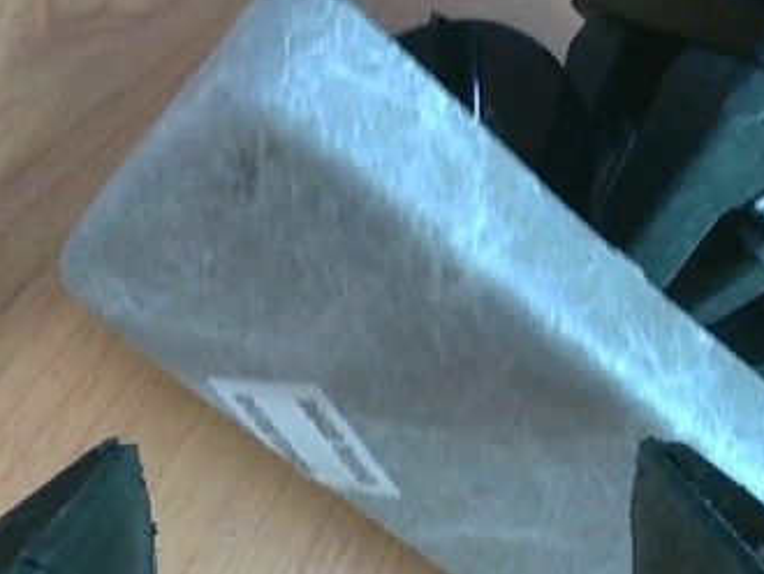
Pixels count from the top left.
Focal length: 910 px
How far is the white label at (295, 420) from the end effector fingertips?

Something like 1.7 in.

